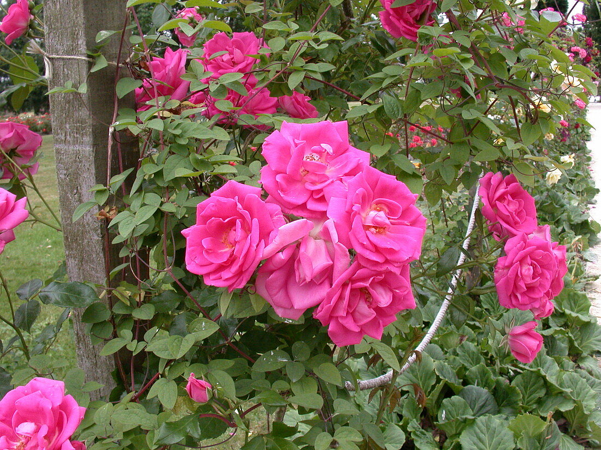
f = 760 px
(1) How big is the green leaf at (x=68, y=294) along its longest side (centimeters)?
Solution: 6 cm
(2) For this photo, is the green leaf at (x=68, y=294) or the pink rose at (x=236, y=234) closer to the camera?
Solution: The pink rose
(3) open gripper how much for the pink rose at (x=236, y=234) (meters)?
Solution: 0.09 m
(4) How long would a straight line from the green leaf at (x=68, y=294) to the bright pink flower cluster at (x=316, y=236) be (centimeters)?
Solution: 34 cm
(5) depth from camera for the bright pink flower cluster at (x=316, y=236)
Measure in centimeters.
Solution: 67 cm
